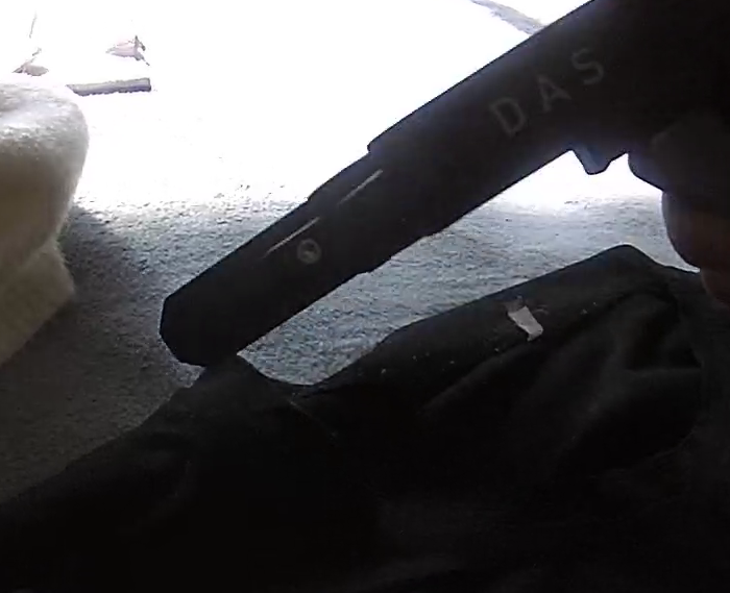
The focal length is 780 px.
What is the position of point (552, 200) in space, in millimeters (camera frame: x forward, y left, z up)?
(347, -85, 45)

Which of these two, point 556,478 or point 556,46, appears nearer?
point 556,46

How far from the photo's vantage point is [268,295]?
0.162 m

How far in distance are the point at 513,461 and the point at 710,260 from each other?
0.072m

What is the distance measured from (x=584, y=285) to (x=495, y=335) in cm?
6.0

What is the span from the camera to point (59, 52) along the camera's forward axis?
0.333 m

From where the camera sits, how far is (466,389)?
21.1 centimetres

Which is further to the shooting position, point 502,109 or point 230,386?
point 230,386

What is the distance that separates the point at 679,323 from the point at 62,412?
8.53 inches

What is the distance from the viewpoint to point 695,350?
10.48 inches

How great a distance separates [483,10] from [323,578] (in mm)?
561

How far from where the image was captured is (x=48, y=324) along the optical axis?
20.0 centimetres

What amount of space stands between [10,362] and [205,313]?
60 mm

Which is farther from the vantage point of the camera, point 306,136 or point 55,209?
point 306,136

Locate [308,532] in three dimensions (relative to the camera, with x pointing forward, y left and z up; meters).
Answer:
(0.158, 0.011, -0.049)

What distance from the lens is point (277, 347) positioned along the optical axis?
215 mm

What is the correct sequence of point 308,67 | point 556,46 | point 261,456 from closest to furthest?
point 556,46 → point 261,456 → point 308,67

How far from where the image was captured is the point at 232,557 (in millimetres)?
149

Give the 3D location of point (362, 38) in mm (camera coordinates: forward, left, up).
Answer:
(460, -4, 157)

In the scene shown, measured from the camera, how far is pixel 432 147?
0.464 ft

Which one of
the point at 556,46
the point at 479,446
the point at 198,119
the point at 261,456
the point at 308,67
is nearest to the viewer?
the point at 556,46

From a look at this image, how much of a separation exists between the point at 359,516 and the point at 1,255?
0.369 ft

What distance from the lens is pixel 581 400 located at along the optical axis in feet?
0.732
